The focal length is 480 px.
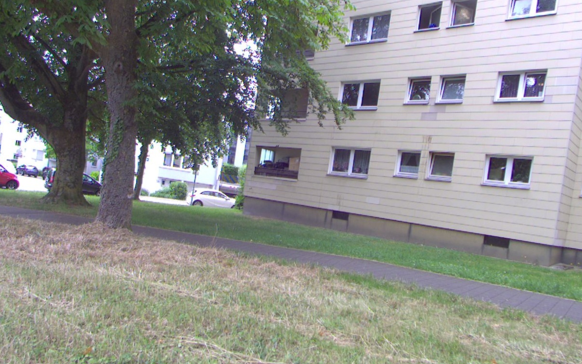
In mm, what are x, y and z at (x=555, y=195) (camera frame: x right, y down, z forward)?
(7950, 421, 14633)

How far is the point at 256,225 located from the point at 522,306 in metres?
11.3

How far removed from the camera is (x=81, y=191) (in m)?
16.1

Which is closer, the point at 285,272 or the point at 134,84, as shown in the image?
the point at 285,272

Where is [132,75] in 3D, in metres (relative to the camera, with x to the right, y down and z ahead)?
(-2.83, -1.82, 8.48)

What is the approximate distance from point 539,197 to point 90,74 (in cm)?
1727

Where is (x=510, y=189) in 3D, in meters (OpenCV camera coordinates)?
(6.98, 0.27, 15.45)

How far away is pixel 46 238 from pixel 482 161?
44.6 ft

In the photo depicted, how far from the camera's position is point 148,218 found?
50.4ft

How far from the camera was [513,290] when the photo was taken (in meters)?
9.09

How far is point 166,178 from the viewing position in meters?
48.2

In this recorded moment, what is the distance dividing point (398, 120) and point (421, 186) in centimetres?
265

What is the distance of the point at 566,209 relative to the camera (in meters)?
15.2

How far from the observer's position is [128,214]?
845 cm

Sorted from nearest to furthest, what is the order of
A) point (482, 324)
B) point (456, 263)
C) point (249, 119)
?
point (482, 324), point (456, 263), point (249, 119)

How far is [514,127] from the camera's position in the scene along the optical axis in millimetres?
15610

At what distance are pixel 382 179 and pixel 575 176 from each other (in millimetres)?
6247

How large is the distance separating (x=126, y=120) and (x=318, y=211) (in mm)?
12766

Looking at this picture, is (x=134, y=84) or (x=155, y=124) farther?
(x=155, y=124)

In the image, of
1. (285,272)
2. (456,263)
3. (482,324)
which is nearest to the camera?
(482,324)

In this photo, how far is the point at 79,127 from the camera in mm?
16061

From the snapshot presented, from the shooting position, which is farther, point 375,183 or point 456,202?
point 375,183

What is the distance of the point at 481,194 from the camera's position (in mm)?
16025
